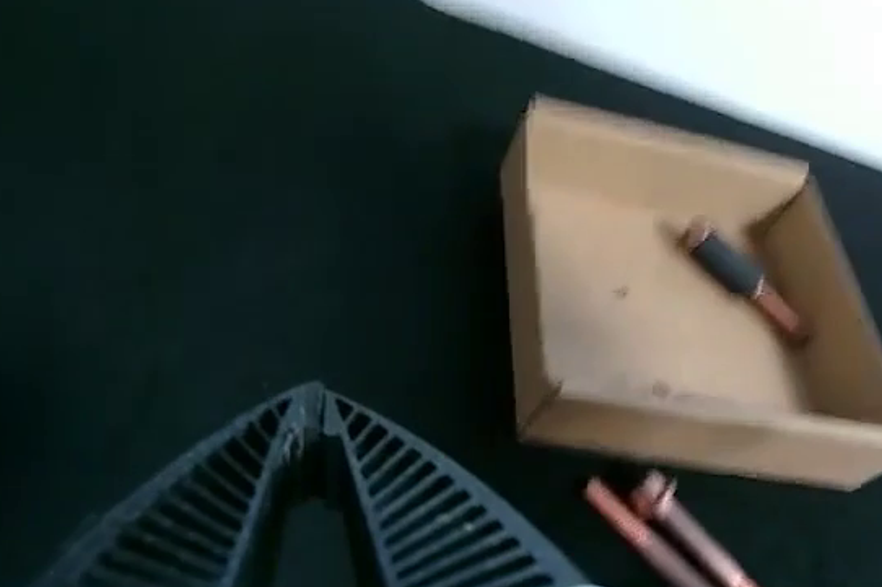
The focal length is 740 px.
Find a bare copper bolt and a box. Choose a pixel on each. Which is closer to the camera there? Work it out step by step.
Bare copper bolt: at (654, 503), depth ≈ 26.5 cm
Box: at (643, 365), depth ≈ 30.1 cm
Comparison: 26.5 < 30.1
Closer to the camera: bare copper bolt
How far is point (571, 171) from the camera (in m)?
0.347
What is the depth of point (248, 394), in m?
0.253
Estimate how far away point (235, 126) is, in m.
0.322
